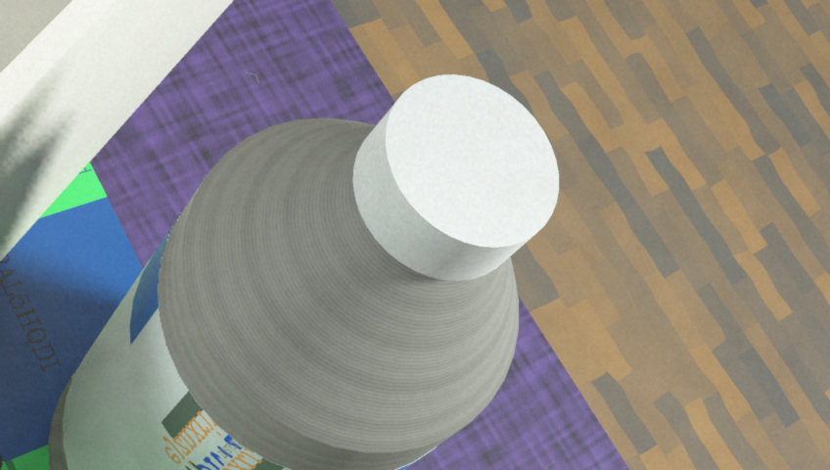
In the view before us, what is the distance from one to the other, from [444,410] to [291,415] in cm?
2.7

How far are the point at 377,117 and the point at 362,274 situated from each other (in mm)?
188

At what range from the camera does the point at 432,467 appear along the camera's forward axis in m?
0.38

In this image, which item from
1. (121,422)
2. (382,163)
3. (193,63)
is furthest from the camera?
(193,63)

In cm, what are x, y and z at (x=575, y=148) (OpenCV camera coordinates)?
(13.7, -7.4, 128.5)

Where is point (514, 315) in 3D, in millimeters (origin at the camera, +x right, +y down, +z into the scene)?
(18, 15, 273)

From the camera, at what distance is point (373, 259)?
0.782 ft

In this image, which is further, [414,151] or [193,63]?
[193,63]

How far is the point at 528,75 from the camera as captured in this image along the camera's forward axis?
1.30 metres

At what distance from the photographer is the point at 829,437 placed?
1268 mm

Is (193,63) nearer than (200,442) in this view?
No

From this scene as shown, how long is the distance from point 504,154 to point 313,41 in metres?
0.20

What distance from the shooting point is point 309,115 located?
0.41 metres

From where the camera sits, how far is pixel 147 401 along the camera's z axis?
28.0 centimetres

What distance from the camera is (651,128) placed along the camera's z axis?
1.33 metres

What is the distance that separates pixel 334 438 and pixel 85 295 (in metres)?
0.13

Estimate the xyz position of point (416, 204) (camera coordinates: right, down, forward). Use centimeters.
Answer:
(0.0, -0.5, 22.4)

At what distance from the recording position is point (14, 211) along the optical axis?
32.2cm

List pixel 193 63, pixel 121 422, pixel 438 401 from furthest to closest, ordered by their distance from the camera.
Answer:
pixel 193 63, pixel 121 422, pixel 438 401

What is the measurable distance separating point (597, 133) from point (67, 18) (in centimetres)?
107.4

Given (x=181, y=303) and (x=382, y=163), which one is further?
(x=181, y=303)

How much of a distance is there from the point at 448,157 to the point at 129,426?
98 millimetres

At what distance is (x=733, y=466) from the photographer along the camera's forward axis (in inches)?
47.74
